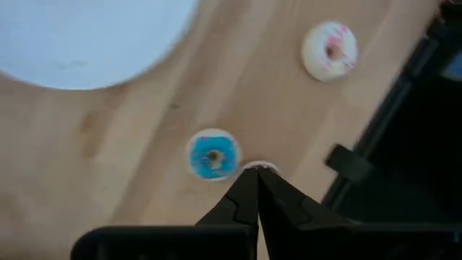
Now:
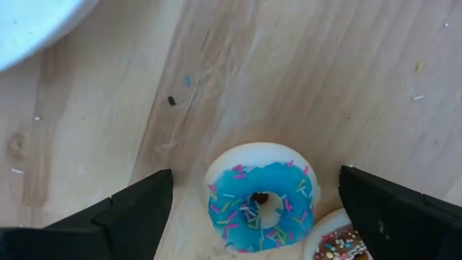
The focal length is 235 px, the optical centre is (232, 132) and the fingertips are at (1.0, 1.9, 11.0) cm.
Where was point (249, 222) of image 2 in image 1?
[206, 165]
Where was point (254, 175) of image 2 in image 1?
[210, 141]
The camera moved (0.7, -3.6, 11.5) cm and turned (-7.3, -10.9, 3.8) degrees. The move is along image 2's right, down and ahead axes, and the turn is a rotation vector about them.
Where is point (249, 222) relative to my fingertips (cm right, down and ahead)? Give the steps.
In image 1: (206, 165)
Lens distortion: small
Without the rotation = (206, 165) rotated by (7.3, 10.9, -3.8) degrees = (252, 135)
Parallax in y = 135 - 222 = -87 px
Pixels from centre = 135 - 132 = 3 px
Depth = (focal length * move down - pixels from centre * move ahead) / parallax = (235 * (-3.6) - 3 * 11.5) / (-87) = (-846 - 34.5) / (-87) = -880.5 / (-87) = 10.1 cm
Right of the camera = (x - centre x) * depth / focal length = (249 - 232) * 10.1 / 235 = 0.7 cm
Down from the camera = (y - centre y) * depth / focal length = (222 - 132) * 10.1 / 235 = 3.9 cm
Offset = (right, down, depth) - fingertips = (0.7, 3.9, 10.1) - (1.0, 1.9, 11.0) = (-0.3, 2.0, -0.9) cm
Between the fingers? maybe
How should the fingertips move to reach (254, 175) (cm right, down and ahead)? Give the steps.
In image 1: (210, 141)
Lens distortion: small
Without the rotation = (210, 141) rotated by (7.3, 10.9, -3.8) degrees = (255, 111)
Parallax in y = 111 - 175 = -64 px
Pixels from centre = 111 - 132 = -21 px
Depth = (focal length * move down - pixels from centre * move ahead) / parallax = (235 * (-3.6) - (-21) * 11.5) / (-64) = (-846 - (-241.5)) / (-64) = -604.5 / (-64) = 9.4 cm
Right of the camera = (x - centre x) * depth / focal length = (254 - 232) * 9.4 / 235 = 0.9 cm
Down from the camera = (y - centre y) * depth / focal length = (175 - 132) * 9.4 / 235 = 1.7 cm
Offset = (right, down, depth) - fingertips = (0.9, 1.7, 9.4) - (1.0, 1.9, 11.0) = (-0.1, -0.2, -1.6) cm
Between the fingers? yes
